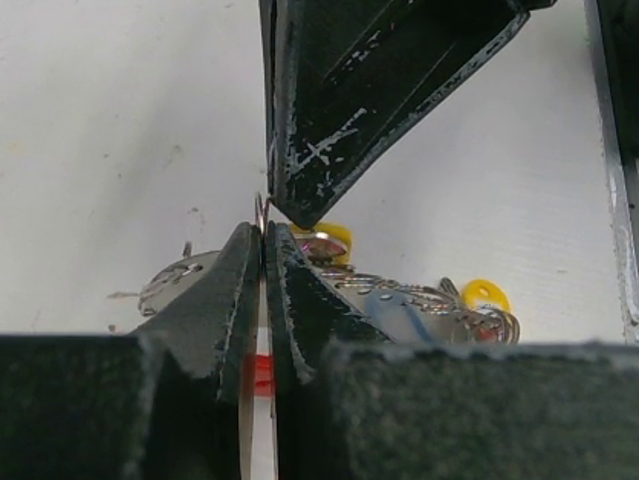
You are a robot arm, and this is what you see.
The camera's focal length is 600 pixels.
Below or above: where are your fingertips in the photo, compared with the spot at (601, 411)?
above
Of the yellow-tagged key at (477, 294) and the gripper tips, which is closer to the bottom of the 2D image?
the yellow-tagged key at (477, 294)
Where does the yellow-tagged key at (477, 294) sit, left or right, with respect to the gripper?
right
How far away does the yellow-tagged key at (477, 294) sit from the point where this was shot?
283 millimetres
